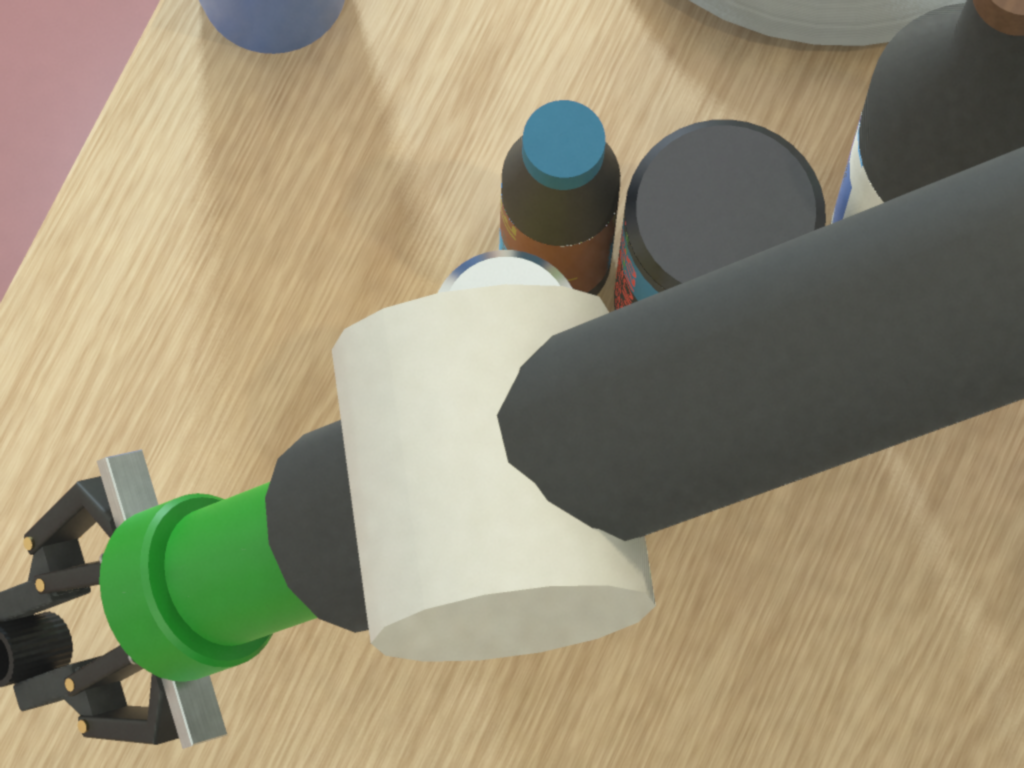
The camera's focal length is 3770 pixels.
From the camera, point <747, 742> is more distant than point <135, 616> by 0.6 ft.
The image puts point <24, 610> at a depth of 4.3 ft.
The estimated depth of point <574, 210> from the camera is 4.5 ft.
